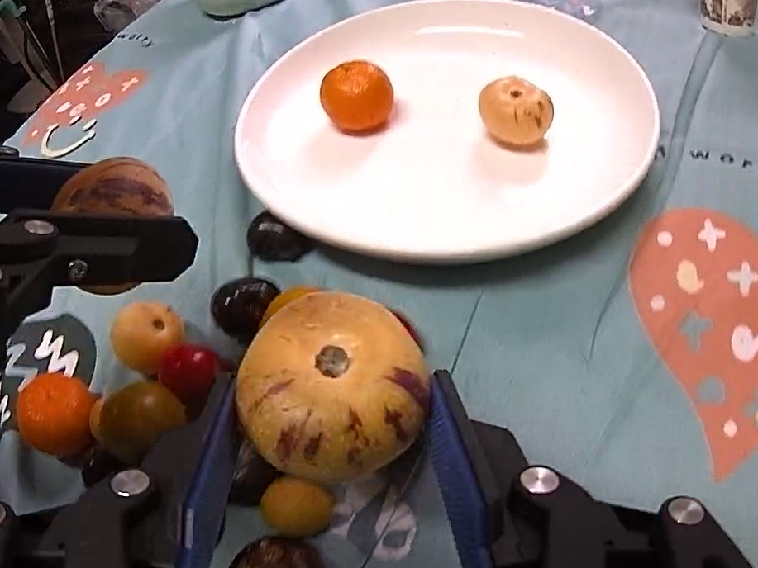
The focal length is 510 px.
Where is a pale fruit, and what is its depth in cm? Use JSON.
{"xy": [514, 108], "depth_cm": 25.8}
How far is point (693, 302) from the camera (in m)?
0.197
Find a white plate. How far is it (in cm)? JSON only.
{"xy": [593, 205], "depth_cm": 20.6}
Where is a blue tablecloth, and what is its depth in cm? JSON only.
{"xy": [550, 363], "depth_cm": 20.3}
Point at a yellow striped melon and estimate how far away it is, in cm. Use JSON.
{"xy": [332, 396], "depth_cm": 10.3}
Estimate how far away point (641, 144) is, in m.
0.231
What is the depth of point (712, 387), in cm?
17.3
